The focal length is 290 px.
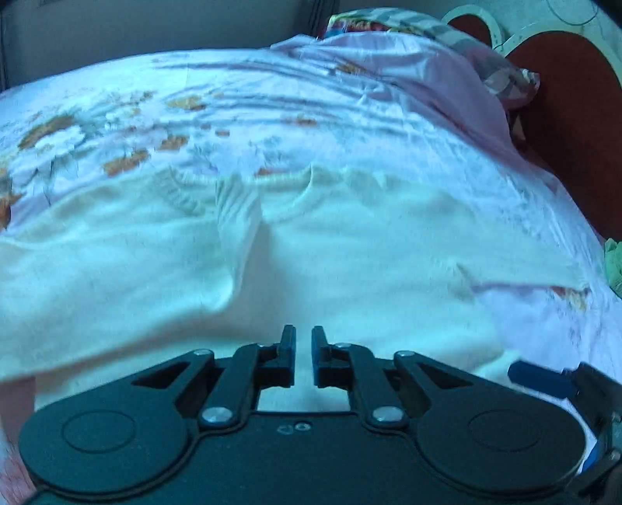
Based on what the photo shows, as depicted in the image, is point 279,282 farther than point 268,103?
No

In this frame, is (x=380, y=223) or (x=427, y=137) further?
(x=427, y=137)

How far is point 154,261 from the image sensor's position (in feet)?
0.637

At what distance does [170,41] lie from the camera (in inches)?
42.72

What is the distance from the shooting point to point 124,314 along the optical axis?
162 mm

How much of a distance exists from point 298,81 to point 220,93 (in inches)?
8.35

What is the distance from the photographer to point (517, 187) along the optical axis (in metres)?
0.511

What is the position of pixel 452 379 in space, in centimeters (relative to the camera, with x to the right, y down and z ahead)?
(4.6, 3.6, 7.5)

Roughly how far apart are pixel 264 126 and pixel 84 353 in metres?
0.358

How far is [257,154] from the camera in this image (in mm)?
325

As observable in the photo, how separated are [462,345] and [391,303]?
0.237 ft

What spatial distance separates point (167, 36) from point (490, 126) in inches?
61.34

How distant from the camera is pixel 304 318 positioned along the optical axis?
19.2cm

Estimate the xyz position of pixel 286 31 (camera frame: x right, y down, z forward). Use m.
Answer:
(-0.101, -1.379, 1.307)

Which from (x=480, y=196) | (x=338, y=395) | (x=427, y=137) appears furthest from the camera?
(x=427, y=137)

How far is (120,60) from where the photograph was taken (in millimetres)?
632

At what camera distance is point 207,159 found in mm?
301
